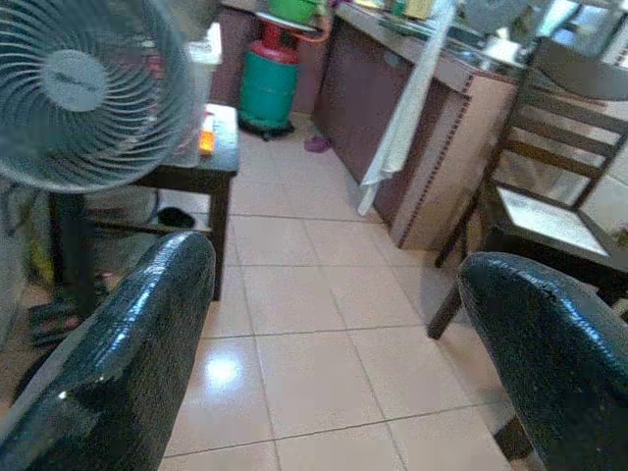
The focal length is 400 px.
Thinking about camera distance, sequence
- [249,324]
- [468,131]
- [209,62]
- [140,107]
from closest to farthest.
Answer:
[140,107] < [209,62] < [249,324] < [468,131]

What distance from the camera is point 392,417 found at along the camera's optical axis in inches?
37.42

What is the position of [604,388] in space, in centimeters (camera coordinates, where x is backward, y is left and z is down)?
(-6.0, -4.3, 2.3)

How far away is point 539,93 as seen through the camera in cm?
118.4

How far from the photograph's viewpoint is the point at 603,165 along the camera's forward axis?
1225mm

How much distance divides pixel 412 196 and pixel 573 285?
4.684 ft

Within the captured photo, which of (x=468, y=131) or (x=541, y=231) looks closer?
(x=541, y=231)

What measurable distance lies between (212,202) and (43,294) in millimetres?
480

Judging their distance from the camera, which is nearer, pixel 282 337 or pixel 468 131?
pixel 282 337

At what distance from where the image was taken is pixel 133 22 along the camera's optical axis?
0.43 m

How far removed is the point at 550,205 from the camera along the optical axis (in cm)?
121.7

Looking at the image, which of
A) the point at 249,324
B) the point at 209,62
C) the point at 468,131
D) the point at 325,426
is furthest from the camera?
the point at 468,131

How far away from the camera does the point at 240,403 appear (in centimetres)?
88.8

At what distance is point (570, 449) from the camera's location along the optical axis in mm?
67

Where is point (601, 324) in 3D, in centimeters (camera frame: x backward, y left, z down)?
(-6.4, -4.5, 1.4)

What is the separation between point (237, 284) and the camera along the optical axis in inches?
45.61

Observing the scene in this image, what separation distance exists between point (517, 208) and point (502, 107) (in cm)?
36.3

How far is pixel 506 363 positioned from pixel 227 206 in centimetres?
88.0

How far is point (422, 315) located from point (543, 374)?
124.5cm

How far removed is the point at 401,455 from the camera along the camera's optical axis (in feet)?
2.90

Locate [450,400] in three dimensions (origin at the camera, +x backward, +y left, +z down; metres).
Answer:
(-1.032, -0.342, 0.430)

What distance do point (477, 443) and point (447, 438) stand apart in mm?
77

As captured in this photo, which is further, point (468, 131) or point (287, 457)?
point (468, 131)
